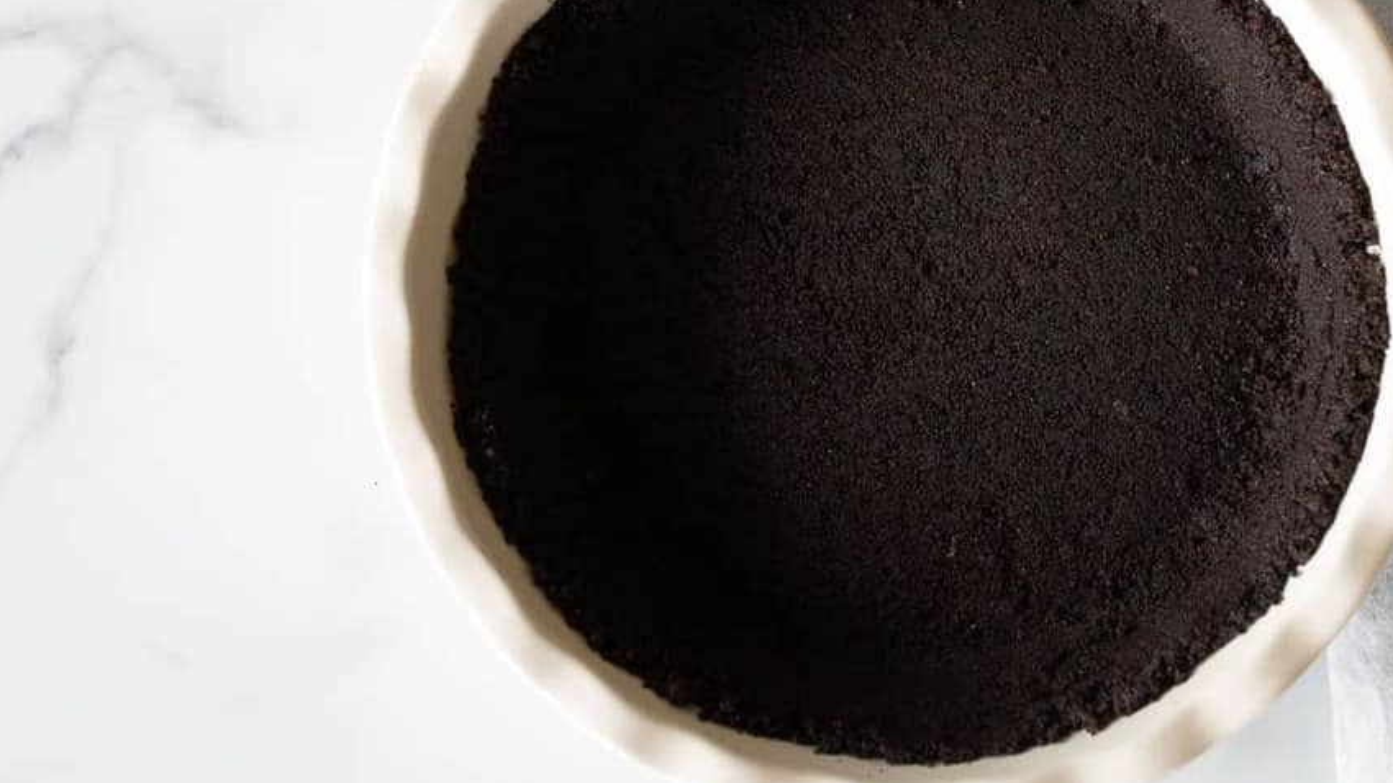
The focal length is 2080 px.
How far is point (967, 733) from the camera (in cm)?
52.5
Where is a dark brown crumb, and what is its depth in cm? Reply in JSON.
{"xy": [915, 298], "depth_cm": 54.4}
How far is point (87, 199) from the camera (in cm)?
56.1
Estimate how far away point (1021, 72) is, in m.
0.55
